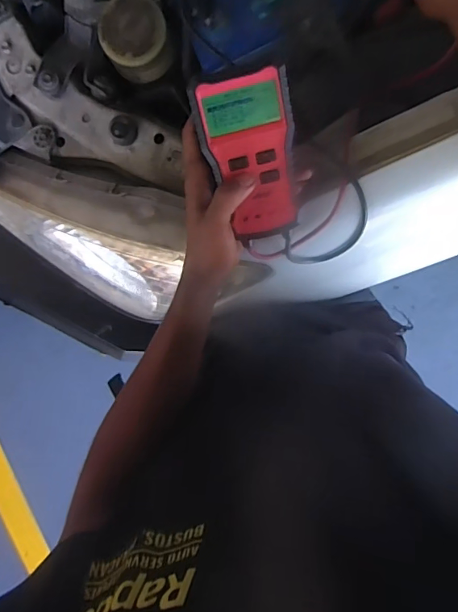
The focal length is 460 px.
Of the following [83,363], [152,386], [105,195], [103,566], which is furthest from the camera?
[83,363]

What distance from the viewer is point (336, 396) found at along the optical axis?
0.509 meters

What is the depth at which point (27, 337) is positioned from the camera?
5.146 feet

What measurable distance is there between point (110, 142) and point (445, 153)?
1.352 ft

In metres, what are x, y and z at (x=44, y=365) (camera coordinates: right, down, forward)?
(-0.639, 0.206, 1.605)

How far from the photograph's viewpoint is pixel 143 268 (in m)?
0.577

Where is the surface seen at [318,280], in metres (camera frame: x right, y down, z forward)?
(0.121, -0.035, 0.629)

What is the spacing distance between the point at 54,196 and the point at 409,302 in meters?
1.123

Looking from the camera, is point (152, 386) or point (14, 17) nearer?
point (152, 386)

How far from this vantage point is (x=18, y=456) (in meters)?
1.701

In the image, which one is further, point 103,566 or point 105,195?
point 105,195

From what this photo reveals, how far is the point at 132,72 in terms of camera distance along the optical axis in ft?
1.775

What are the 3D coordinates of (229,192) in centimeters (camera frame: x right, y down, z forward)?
(0.0, -9.6, 39.1)

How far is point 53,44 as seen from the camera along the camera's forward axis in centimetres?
57.9

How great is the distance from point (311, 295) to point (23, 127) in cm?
43.5

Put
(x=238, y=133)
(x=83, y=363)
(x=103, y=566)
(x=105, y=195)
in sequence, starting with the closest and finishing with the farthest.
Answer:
(x=103, y=566)
(x=238, y=133)
(x=105, y=195)
(x=83, y=363)

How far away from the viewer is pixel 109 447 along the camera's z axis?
441 millimetres

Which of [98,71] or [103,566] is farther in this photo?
[98,71]

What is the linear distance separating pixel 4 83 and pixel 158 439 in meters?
0.486

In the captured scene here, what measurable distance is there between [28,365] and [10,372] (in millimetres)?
66

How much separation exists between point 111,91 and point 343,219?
34.5 centimetres

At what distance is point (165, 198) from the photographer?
1.768 feet

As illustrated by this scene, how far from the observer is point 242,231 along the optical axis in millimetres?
430
